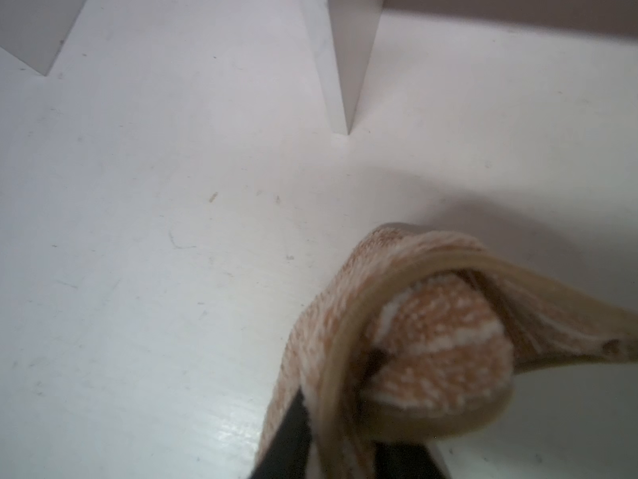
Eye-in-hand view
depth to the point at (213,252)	16.8 centimetres
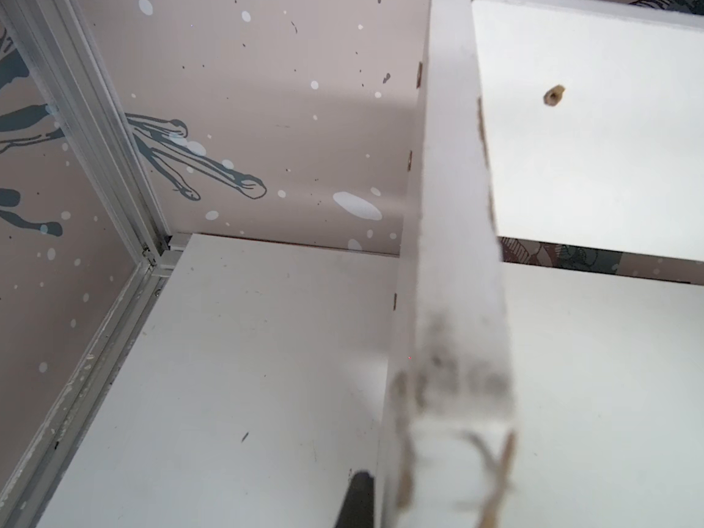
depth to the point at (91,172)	49.0 centimetres
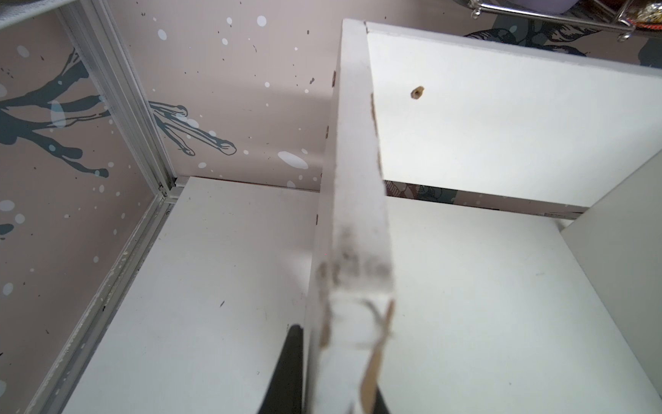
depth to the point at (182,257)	41.3 centimetres
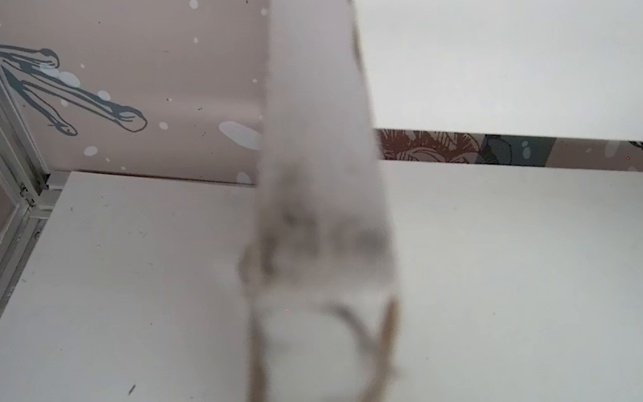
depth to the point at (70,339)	37.2 centimetres
